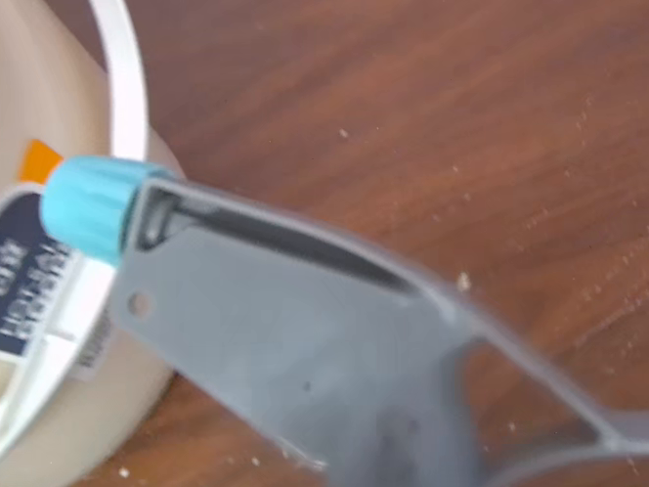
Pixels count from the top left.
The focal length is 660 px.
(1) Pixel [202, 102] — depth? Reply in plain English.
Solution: Estimated at 34.8 centimeters.
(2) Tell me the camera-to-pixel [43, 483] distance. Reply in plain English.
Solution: About 27.5 centimeters.
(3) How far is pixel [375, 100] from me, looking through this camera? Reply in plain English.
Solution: Around 32.0 centimeters.
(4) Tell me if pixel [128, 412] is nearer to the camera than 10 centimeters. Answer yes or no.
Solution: no
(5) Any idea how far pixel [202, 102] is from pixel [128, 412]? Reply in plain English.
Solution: Somewhere around 14.9 centimeters.
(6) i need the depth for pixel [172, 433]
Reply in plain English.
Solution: The depth is 28.9 centimeters.
